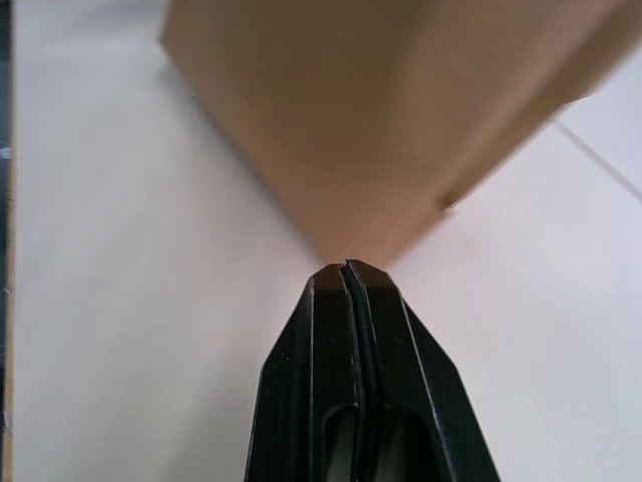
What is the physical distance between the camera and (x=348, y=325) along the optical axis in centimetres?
6.7

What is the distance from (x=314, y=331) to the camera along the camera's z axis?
6.6cm

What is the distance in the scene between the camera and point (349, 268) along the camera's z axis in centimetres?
8.3

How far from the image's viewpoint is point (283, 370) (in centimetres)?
6.2

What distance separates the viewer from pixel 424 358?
0.209 ft

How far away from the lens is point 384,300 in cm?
7.2

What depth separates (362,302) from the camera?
0.071 m

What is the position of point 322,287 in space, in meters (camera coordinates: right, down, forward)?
(0.000, 0.009, 0.077)

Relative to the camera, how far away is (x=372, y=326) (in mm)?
66

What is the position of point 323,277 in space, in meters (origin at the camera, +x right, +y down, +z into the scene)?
(0.001, 0.007, 0.082)

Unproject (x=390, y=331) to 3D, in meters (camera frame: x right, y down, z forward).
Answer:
(0.012, 0.015, 0.066)

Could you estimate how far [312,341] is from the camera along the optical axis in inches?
2.51
